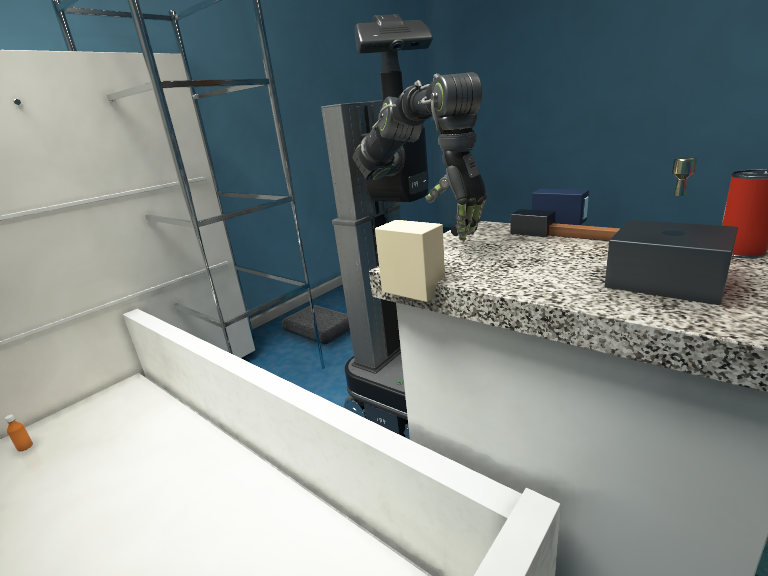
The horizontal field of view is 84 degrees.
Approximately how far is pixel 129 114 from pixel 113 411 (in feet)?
3.69

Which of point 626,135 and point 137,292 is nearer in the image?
point 137,292

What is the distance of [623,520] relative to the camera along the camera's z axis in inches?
27.44

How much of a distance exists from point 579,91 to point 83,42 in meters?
3.06

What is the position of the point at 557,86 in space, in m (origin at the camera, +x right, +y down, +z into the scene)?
(1.316, -1.528, 3.244)

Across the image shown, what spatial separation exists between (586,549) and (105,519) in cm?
117.3

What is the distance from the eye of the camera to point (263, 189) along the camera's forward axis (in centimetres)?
257.2

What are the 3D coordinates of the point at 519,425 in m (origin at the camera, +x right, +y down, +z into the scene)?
(0.242, 0.245, 0.764)

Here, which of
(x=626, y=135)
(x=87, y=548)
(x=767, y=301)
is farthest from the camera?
(x=626, y=135)

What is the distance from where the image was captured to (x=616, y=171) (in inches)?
125.89

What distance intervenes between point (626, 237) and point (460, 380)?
37.9cm

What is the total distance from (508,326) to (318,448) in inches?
25.22

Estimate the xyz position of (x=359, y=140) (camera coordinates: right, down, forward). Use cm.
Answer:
(-7.9, -47.3, 137.3)

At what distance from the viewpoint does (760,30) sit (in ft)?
8.12

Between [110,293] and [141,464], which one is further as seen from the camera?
[110,293]

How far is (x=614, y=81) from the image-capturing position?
3006 mm

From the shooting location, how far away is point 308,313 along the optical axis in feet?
8.42

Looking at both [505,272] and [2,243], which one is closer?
[505,272]

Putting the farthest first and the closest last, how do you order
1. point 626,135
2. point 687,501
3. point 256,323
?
point 626,135 → point 256,323 → point 687,501

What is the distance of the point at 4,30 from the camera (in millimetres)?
1600

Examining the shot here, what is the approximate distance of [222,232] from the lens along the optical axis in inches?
79.37

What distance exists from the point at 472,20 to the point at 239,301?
2.96 metres

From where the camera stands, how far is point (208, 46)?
7.157 feet
